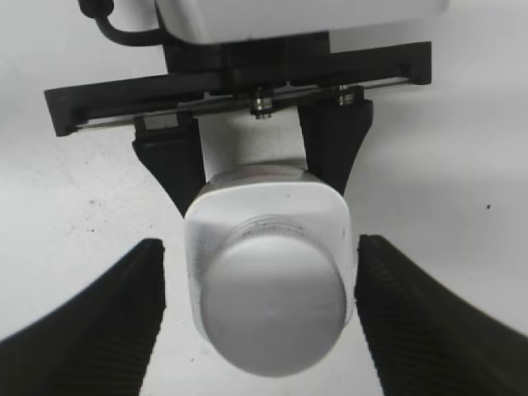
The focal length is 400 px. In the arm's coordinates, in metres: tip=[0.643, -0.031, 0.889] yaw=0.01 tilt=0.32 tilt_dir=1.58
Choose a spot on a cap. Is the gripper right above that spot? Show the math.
Cap: pixel (275, 313)
Spot straight below the gripper: (261, 267)
Gap right in the picture: about 0.003 m
Gap up in the picture: about -0.006 m
Picture right, in the arm's axes = (cos(yaw), sin(yaw)) = (cos(0.01), sin(0.01)) = (1.000, 0.010)
Picture up, in the arm's axes = (-sin(yaw), cos(yaw)) = (-0.010, 1.000)
Move = gap right * picture right + gap up * picture up = 0.003 * (1.000, 0.010) + (-0.006) * (-0.010, 1.000) = (0.003, -0.006) m
Goal = tip + move = (0.643, -0.031) + (0.003, -0.006) = (0.646, -0.037) m
Length of the move = sqrt(0.003^2 + (-0.006)^2) = 0.007 m
Lined up (within 0.02 m)? 0.007 < 0.02, so yes
